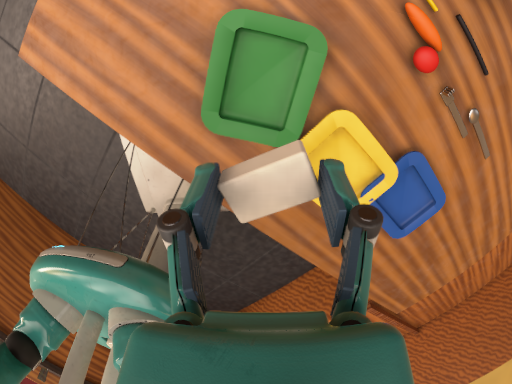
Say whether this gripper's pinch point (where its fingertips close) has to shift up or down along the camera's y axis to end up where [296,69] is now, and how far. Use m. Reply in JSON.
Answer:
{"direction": "up", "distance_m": 0.192}

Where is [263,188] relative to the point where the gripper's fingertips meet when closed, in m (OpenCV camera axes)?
(-0.004, -0.001, -0.004)

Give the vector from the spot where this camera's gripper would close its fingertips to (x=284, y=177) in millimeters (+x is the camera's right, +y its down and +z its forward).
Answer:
(7, -7, -8)

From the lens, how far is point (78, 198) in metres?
1.448

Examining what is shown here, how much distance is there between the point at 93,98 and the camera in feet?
1.278

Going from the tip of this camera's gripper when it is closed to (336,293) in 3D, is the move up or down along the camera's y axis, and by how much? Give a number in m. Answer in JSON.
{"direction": "down", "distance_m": 0.038}

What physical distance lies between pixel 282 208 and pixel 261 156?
31 mm

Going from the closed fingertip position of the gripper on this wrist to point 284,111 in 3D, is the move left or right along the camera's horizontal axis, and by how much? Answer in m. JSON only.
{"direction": "right", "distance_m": 0.040}

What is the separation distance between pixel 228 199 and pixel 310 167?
0.047 meters

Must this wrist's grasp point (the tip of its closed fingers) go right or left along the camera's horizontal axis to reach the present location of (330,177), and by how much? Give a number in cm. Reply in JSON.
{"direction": "right", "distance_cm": 2.9}

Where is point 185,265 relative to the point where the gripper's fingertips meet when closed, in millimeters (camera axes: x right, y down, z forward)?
(-32, 27, -52)

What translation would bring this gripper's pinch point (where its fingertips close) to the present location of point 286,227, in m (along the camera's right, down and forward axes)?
(0.061, 0.080, 0.423)

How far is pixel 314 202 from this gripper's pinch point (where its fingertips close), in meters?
0.399

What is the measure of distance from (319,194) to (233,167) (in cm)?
5.0

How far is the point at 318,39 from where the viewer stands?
320mm

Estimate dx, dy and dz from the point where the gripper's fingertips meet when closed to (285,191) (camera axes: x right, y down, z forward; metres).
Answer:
(0.008, 0.001, -0.003)

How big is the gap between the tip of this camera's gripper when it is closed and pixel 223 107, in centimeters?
30.6

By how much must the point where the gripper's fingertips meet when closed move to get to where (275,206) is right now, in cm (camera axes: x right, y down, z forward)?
(0.3, 0.9, 0.3)

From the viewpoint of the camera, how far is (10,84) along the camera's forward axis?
95.0cm

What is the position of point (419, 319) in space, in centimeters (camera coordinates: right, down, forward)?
(123.8, 96.5, 146.2)
